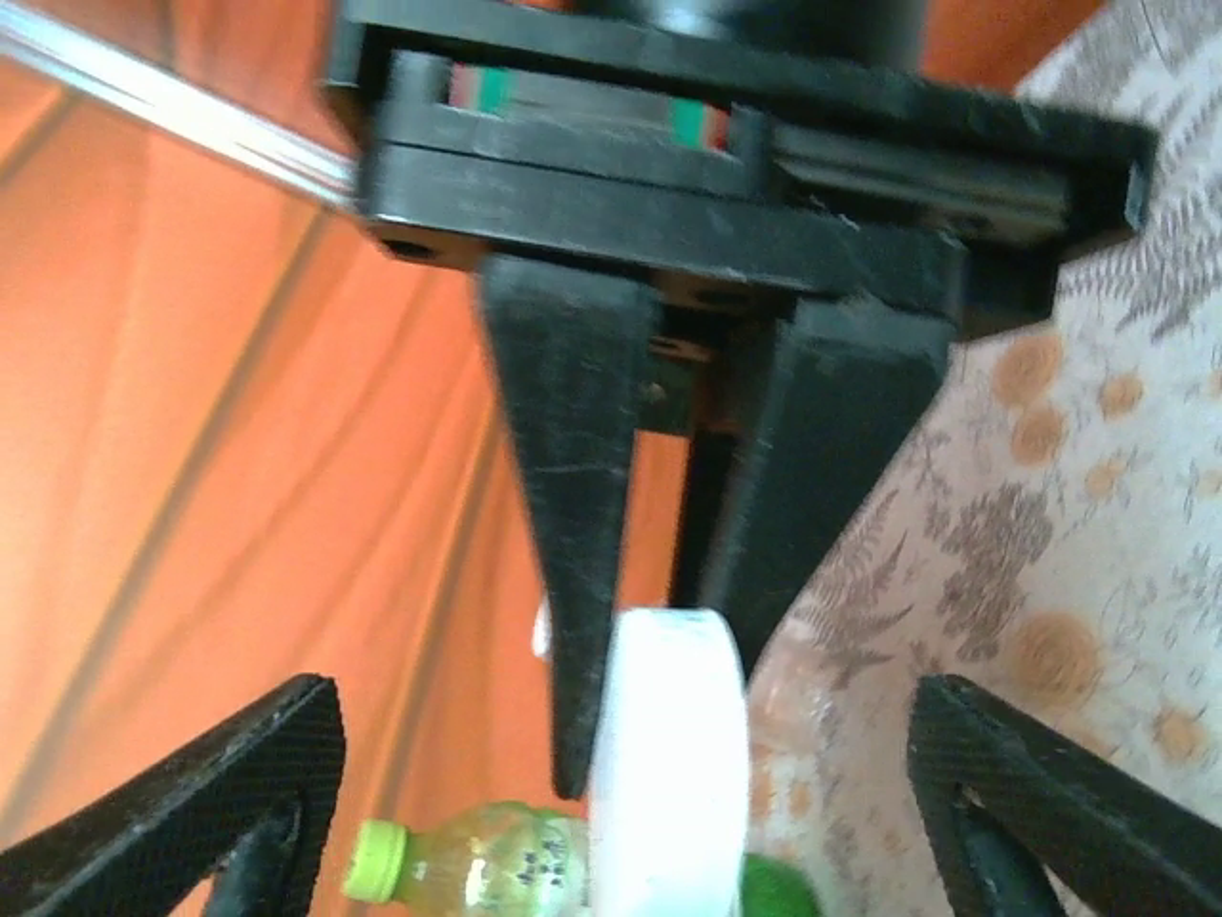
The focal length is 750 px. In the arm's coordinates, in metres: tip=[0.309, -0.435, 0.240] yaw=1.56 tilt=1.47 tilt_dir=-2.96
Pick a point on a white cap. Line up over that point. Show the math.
White cap: pixel (667, 763)
Where the gripper would land: (625, 713)
Offset right in the image ≈ 0.011 m
Offset up in the image ≈ -0.013 m
Image right, in the arm's axes = (cos(yaw), sin(yaw)) = (cos(1.56), sin(1.56)) = (0.011, 1.000)
Image up, in the arm's axes = (-sin(yaw), cos(yaw)) = (-1.000, 0.011)
Move = offset right × image right + offset up × image up = 0.011 × (0.011, 1.000) + (-0.013) × (-1.000, 0.011) = (0.013, 0.011) m
Goal = tip + move = (0.309, -0.435) + (0.013, 0.011) = (0.322, -0.424) m
Distance to move = √(0.013² + 0.011²) = 0.017 m
Already lined up (within 0.02 m)? 0.017 < 0.02, so yes
